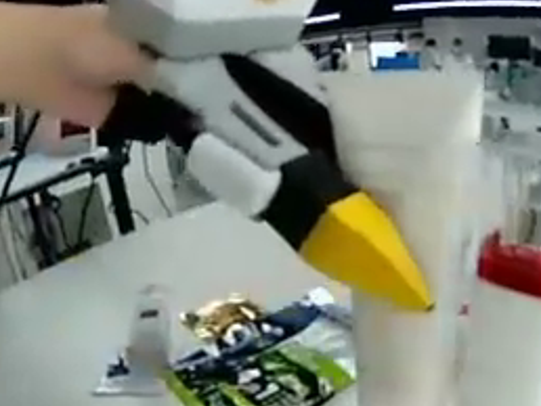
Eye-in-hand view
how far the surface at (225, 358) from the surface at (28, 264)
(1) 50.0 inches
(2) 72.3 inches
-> (2)
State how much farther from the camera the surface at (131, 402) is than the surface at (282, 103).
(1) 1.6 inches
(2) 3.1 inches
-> (2)
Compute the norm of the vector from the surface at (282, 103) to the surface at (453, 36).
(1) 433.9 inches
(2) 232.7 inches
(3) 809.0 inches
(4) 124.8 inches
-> (2)
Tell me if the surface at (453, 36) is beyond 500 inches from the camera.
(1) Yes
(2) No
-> (2)
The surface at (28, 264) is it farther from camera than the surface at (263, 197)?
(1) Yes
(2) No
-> (1)
